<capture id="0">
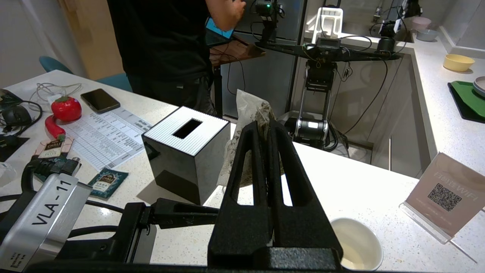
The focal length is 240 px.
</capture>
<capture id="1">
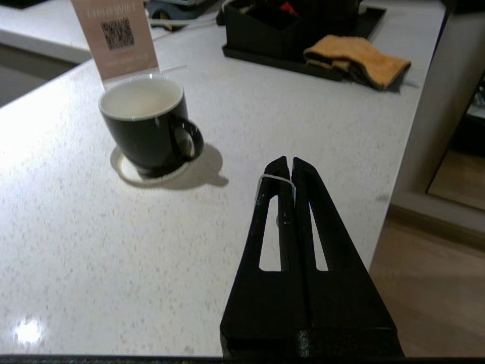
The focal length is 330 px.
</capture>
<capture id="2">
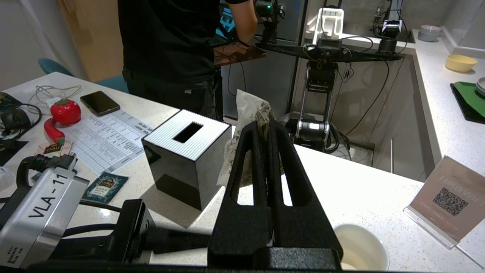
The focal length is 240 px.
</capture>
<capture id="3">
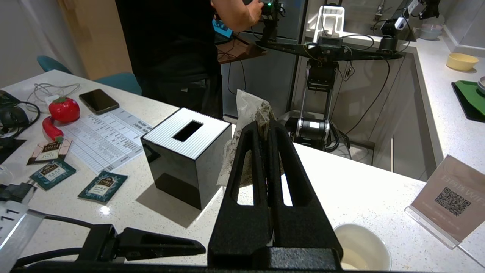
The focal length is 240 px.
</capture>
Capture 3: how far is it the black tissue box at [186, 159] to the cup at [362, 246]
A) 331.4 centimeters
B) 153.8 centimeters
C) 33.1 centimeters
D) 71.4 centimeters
C)
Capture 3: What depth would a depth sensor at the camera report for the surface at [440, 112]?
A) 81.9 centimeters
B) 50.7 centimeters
A)
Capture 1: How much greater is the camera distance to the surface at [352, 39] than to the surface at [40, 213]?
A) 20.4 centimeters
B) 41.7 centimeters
A)
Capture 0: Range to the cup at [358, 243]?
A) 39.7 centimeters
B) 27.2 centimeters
A)
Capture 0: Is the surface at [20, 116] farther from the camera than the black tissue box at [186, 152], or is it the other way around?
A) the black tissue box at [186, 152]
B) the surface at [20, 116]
B)
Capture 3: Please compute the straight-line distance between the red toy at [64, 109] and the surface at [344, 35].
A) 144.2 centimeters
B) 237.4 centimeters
A)
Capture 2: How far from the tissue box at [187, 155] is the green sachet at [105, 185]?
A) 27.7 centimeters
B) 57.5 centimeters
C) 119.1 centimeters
A)
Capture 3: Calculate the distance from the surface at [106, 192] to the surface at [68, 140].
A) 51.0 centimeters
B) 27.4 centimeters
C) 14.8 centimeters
B)
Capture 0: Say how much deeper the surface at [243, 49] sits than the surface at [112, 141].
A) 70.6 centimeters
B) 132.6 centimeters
A)
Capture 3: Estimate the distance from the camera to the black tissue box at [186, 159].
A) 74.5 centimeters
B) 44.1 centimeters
B)
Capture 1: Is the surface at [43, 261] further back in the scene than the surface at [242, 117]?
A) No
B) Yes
A)
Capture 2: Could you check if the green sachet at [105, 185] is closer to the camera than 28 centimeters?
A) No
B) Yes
A)
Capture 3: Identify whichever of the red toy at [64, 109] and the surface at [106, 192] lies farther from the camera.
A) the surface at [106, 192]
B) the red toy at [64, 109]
B)
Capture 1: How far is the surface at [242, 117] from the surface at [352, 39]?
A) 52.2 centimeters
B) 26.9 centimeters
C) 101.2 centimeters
B)
